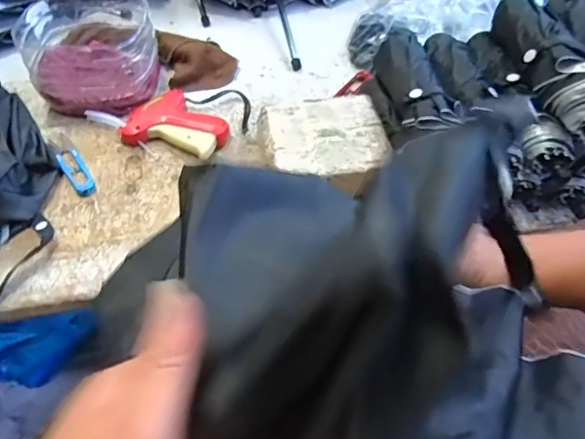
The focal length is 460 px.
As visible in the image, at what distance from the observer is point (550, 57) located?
464 millimetres

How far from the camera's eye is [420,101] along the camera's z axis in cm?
48.8

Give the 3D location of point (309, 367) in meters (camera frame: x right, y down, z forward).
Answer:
(0.006, 0.051, 0.159)

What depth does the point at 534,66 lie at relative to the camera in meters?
0.480

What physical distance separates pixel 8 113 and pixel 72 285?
22.4 cm

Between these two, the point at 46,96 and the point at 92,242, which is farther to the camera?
the point at 46,96

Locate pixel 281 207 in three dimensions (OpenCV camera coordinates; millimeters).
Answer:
(-6, -7, 252)

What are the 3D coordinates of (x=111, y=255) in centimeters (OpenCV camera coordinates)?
(-18.7, 3.7, 47.2)

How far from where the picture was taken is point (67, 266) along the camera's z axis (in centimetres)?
46.5

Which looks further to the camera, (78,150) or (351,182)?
(78,150)

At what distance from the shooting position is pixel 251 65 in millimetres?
674

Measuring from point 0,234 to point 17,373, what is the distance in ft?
1.385

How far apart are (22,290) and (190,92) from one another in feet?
1.077

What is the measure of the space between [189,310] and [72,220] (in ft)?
1.234

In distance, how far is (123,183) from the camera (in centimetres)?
53.5

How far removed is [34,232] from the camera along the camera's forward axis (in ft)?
1.575

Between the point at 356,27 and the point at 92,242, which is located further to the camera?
the point at 356,27

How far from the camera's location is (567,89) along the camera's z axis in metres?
0.433

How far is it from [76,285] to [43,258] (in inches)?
2.10

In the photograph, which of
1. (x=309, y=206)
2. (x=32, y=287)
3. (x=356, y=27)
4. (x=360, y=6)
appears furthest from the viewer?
(x=360, y=6)

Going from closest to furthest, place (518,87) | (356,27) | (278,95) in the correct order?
1. (518,87)
2. (278,95)
3. (356,27)

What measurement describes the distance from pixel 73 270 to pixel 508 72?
50.0 centimetres

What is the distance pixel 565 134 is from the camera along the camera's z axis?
0.450m
